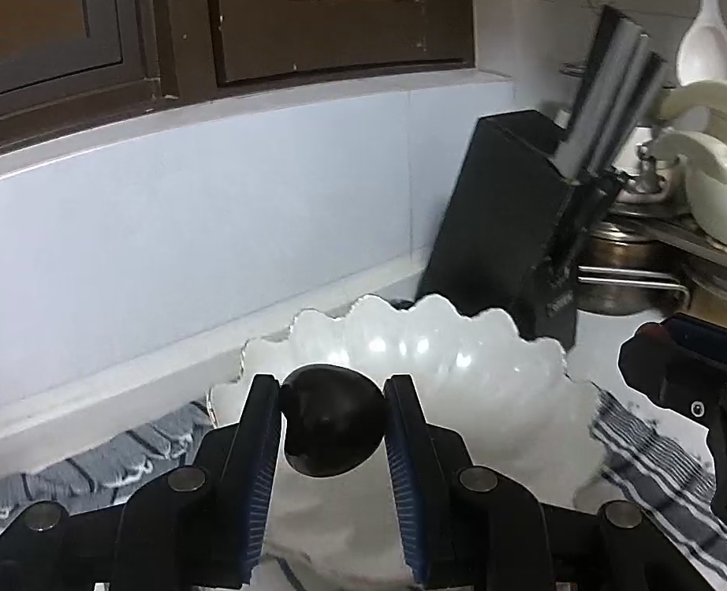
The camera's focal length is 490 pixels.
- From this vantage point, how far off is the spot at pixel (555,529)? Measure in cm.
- 6.8 cm.
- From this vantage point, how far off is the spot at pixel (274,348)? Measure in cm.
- 40.3 cm.
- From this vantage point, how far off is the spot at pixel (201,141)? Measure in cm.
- 35.6 cm.
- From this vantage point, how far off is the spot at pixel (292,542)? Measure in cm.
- 26.3 cm.
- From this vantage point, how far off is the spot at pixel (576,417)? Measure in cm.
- 32.9 cm.
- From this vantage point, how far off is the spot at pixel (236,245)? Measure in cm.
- 41.6 cm.
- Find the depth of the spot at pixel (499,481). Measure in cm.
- 7.6 cm.
